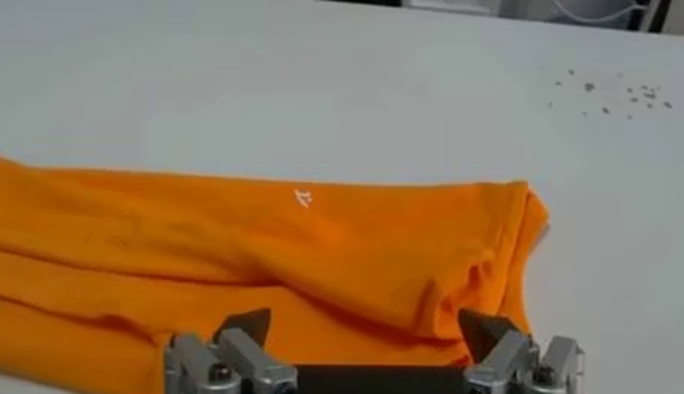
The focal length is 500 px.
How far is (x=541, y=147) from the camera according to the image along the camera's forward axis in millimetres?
410

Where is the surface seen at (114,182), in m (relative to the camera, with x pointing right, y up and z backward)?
(-0.172, 0.011, -0.372)

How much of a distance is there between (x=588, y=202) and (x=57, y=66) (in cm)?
52.4

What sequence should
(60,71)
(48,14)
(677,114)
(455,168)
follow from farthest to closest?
(48,14) > (60,71) > (677,114) > (455,168)

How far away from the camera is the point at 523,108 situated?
0.46 metres

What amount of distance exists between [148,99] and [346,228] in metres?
0.25

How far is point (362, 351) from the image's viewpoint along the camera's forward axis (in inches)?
10.71

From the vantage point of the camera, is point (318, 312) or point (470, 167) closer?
point (318, 312)

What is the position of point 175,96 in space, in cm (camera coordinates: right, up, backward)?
(-15.9, 9.5, -47.3)

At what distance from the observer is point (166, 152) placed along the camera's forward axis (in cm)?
40.8

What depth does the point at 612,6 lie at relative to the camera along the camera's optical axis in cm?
168.7

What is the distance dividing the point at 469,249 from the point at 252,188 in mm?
161

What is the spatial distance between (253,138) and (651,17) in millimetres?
1458

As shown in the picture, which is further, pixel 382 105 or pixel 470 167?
pixel 382 105

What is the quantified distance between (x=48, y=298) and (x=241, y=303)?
11.4cm

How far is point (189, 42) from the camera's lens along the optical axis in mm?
560

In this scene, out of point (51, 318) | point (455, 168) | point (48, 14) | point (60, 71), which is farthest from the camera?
point (48, 14)

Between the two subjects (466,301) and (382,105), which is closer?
(466,301)

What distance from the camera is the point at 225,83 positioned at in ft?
1.61

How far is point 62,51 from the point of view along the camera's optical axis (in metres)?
0.55

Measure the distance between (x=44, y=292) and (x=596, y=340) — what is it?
0.32 metres

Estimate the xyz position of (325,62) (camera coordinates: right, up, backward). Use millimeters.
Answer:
(-18, 141, -522)

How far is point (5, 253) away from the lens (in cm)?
31.6
